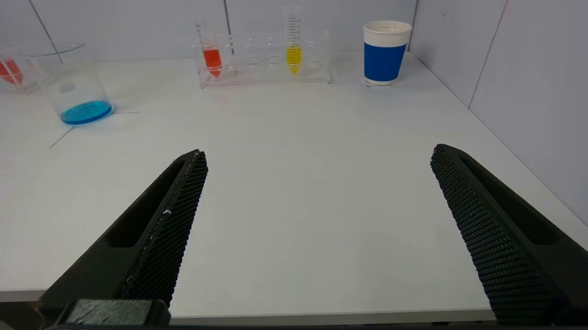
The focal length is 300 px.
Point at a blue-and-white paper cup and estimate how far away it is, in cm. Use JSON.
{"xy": [387, 33], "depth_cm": 45.7}
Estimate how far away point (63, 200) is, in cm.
31.7
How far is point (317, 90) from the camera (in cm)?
51.1
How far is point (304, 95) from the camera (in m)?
0.500
